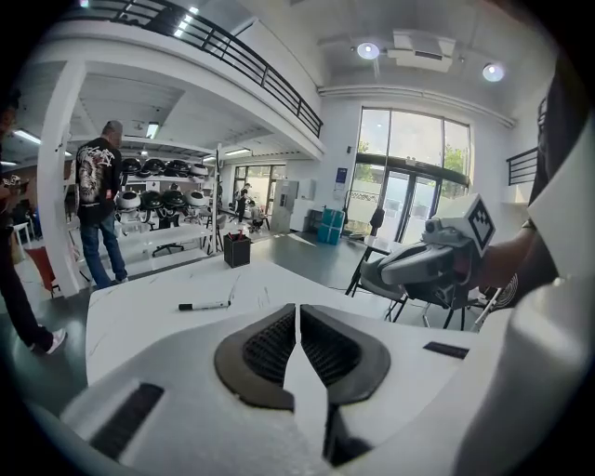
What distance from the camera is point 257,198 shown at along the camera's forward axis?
5628 mm

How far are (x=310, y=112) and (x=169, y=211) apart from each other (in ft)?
14.181

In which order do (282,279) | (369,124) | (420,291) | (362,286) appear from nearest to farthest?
1. (420,291)
2. (282,279)
3. (362,286)
4. (369,124)

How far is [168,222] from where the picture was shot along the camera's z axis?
6.883 feet

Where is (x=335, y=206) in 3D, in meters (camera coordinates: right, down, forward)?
(1.232, -0.930, 4.304)

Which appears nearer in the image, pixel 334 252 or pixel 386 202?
pixel 334 252

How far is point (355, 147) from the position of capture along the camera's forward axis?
369.5 centimetres

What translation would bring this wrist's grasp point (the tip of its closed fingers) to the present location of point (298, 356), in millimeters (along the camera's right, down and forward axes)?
(-2, 209, 141)

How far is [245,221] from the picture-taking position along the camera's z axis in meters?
4.853

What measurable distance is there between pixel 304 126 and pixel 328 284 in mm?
3547

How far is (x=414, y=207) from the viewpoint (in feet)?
11.202

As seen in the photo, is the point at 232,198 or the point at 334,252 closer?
the point at 334,252

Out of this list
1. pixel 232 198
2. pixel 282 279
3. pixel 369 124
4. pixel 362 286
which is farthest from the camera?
pixel 232 198

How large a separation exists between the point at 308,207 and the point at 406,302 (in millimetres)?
3532

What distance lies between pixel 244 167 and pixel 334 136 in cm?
384.3

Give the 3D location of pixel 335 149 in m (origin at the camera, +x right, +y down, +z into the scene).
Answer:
(1.240, -2.774, 3.978)

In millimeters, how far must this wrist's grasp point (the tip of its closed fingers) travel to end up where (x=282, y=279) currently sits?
448

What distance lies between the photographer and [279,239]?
11.693 ft

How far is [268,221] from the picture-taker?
496.3 centimetres

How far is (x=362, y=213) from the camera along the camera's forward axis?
13.514 ft

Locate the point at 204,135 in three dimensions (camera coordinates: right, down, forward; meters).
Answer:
(-2.584, -2.841, 3.026)

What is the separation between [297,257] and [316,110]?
4.605m

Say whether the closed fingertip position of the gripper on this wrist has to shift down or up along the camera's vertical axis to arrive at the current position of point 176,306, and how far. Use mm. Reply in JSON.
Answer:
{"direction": "down", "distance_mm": 145}

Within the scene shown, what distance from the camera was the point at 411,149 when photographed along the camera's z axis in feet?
10.073

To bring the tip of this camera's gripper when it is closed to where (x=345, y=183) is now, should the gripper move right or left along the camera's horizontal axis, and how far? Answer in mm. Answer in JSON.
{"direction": "right", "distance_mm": 1503}

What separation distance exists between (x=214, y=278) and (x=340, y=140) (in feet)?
16.227

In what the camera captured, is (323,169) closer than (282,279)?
No
